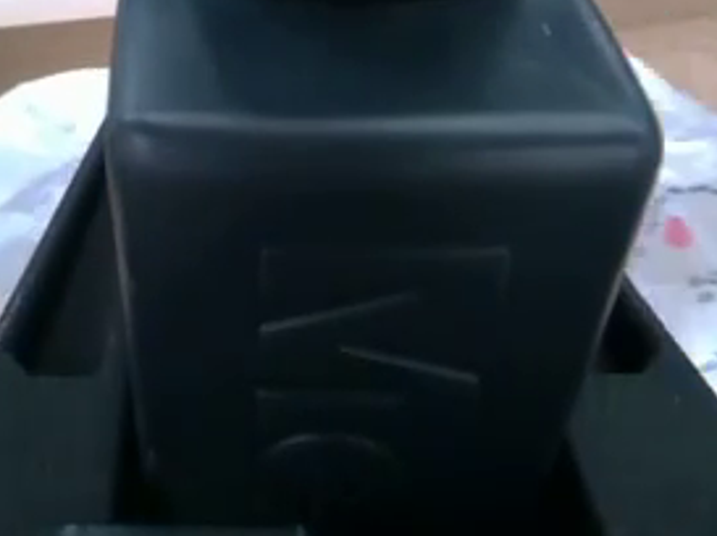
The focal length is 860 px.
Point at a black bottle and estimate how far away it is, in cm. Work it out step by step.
Position in the image: (382, 127)
Endpoints: (108, 112), (650, 112)
Span in the image = 650 - 108 = 542 px
Real span ≈ 3.6 cm
Distance from the camera = focal length · real span / span in the image = 860 · 3.6 / 542 = 5.7 cm
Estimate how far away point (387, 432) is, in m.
0.07
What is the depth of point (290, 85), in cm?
5.8
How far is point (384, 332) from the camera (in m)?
0.06
